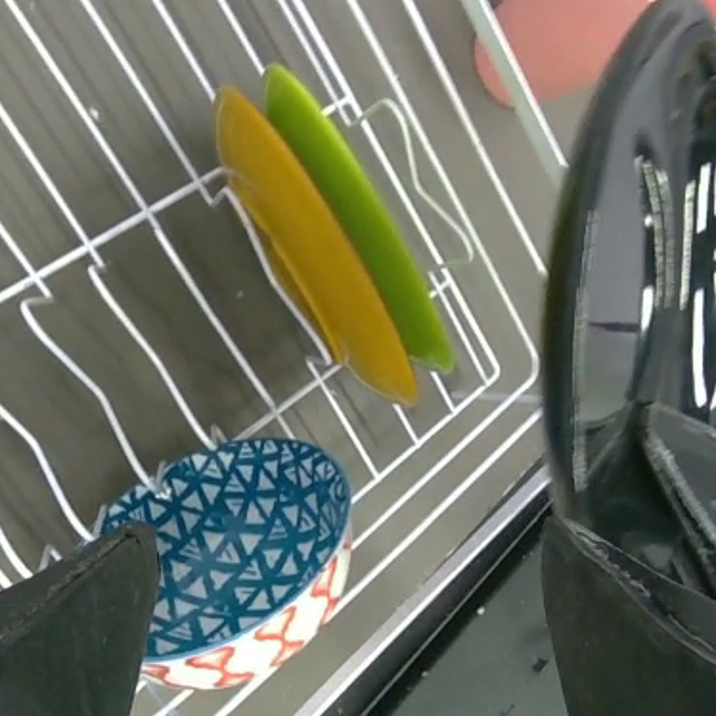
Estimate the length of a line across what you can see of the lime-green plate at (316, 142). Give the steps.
True size ≈ 13.4 cm
Edges: (270, 66), (449, 369)
Apparent size = √((449 - 270)² + (369 - 66)²) = 352 px
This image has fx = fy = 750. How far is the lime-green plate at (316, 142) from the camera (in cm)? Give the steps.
Distance = focal length · true size / apparent size = 750 · 13.4 / 352 = 28.6 cm
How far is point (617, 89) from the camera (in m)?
0.145
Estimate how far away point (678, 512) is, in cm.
23.0
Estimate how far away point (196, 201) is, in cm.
37.0
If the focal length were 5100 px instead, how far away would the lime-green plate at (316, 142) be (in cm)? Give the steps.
Distance = focal length · true size / apparent size = 5100 · 13.4 / 352 = 194.1 cm
